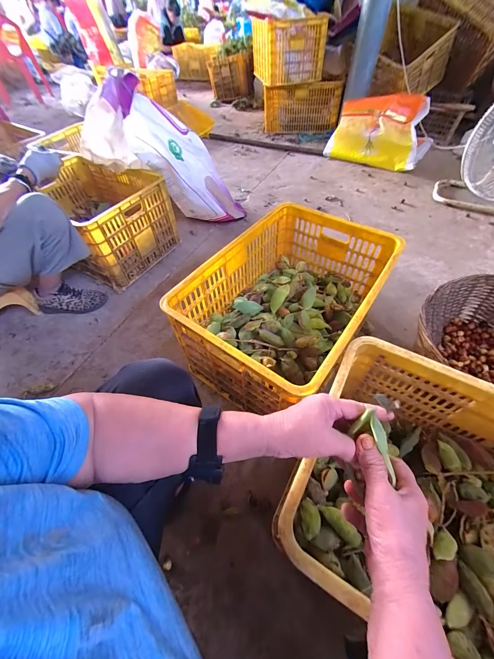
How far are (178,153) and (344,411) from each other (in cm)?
118.7

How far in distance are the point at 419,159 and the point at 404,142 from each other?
252 mm

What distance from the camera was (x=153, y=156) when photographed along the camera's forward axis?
3.367 ft

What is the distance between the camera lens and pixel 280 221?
92.3cm

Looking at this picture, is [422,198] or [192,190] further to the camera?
[422,198]

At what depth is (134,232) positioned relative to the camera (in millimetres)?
1045

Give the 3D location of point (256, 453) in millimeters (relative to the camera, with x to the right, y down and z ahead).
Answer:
(10, 137, 292)

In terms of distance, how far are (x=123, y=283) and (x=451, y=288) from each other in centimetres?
117.6

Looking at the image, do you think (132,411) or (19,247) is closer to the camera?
(132,411)

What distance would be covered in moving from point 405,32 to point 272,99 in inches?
38.23

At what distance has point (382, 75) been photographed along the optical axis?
1.934m

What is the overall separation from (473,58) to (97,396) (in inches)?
107.44

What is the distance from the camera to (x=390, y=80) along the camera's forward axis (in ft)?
6.359

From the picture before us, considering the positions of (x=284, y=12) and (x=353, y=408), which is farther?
(x=284, y=12)

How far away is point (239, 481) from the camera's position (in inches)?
26.38

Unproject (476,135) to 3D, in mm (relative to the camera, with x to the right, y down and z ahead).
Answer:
(1022, -859, 1173)

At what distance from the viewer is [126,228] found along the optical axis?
3.306 feet

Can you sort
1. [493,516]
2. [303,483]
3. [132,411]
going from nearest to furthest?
1. [132,411]
2. [303,483]
3. [493,516]

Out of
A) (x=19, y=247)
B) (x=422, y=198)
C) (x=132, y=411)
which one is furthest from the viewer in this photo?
(x=422, y=198)

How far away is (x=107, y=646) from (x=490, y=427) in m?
0.680

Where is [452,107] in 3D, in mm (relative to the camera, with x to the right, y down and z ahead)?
(1373, -1482, 1765)

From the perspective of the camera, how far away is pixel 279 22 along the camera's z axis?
1796 millimetres

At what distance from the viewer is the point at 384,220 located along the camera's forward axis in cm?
139.3
